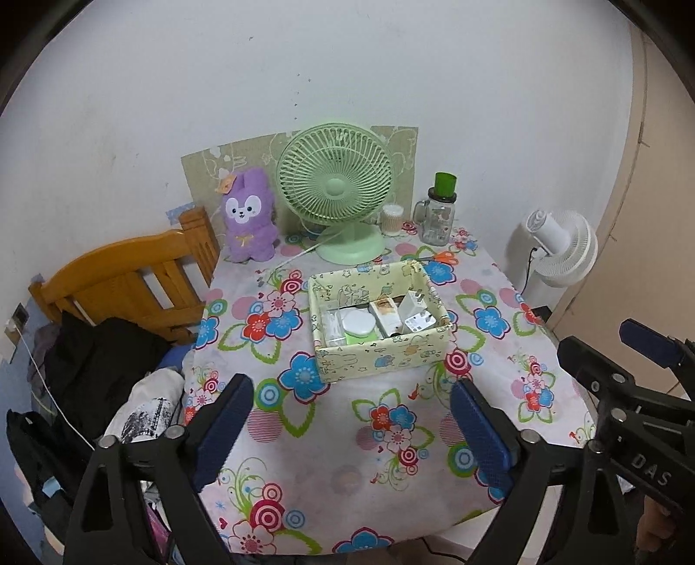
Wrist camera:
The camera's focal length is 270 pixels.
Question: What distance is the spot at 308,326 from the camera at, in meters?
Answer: The camera is separated from the spot at 308,326 by 0.487 m.

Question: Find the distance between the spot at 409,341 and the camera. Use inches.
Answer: The spot at 409,341 has a depth from the camera of 13.9 in.

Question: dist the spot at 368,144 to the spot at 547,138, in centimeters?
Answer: The direct distance between the spot at 368,144 and the spot at 547,138 works out to 71.8 cm.

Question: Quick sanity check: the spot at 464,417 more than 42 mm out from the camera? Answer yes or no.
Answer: Yes

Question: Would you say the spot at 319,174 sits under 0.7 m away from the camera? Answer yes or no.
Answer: Yes

